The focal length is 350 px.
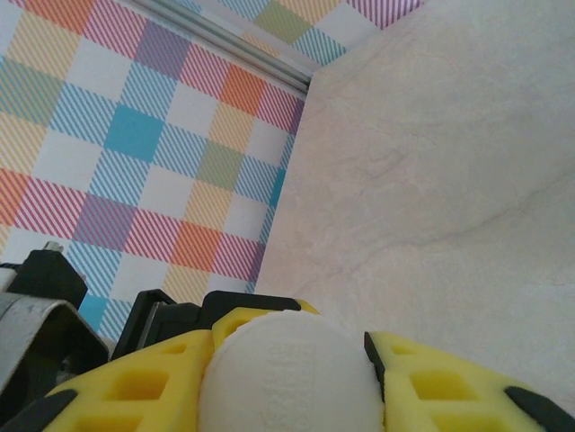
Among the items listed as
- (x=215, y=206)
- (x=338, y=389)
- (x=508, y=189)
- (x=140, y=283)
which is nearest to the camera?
(x=338, y=389)

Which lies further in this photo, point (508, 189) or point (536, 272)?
point (508, 189)

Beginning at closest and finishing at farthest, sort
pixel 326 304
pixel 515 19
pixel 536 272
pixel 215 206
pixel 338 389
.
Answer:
pixel 338 389 < pixel 536 272 < pixel 515 19 < pixel 326 304 < pixel 215 206

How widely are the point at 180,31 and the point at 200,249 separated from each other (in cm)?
44.0

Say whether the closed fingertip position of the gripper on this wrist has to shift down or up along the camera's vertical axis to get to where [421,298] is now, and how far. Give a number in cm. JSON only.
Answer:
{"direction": "down", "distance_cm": 4.9}

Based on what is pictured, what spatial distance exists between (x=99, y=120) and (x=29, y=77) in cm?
11.9

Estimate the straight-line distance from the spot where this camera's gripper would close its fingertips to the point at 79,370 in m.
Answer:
0.059

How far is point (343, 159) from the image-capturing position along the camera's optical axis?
56.5 centimetres

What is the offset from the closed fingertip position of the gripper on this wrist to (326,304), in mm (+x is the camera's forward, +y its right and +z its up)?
(403, 59, -87)

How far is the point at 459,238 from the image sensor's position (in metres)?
0.349

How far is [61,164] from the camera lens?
1.995 ft

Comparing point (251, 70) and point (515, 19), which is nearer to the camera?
point (515, 19)

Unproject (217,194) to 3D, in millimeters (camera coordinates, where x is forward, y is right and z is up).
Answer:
(741, -137, 47)

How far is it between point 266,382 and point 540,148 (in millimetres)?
340

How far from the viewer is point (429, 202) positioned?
0.394m

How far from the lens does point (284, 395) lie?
0.236 feet

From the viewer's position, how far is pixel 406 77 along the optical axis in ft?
1.613

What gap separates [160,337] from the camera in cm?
13.2

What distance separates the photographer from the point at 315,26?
24.90 inches

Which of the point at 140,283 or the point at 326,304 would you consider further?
the point at 140,283

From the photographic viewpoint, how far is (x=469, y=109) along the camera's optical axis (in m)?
0.384

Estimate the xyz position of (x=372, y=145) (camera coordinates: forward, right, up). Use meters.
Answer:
(0.513, 0.130, 0.104)

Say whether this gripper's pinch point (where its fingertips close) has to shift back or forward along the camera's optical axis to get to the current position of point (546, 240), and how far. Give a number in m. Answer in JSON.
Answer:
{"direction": "forward", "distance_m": 0.189}

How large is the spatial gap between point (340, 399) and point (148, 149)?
26.88 inches

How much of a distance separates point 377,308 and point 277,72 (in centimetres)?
57.7

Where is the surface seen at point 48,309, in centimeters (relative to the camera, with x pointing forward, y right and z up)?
(8.1, -5.4, -2.1)
